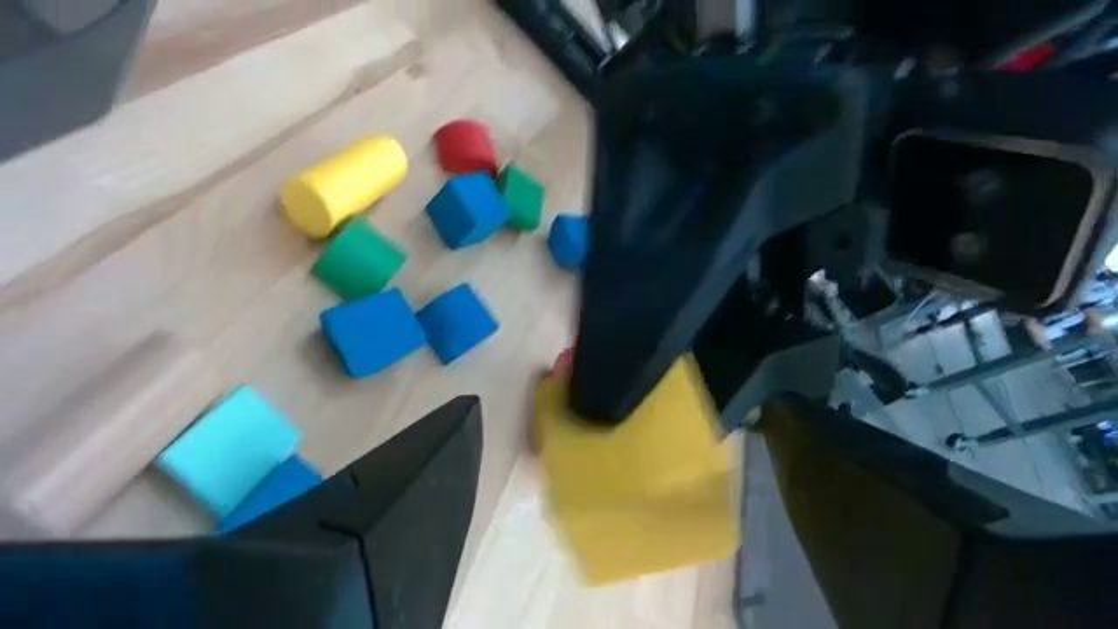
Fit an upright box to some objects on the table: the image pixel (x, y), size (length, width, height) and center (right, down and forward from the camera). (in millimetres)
- yellow cylinder: [320, 198], [60, 28, 28], [-104, -60, 276] mm
- green cube: [358, 262], [31, 29, 21], [-95, -23, 265] mm
- blue cube: [470, 208], [34, 31, 31], [-52, -57, 324] mm

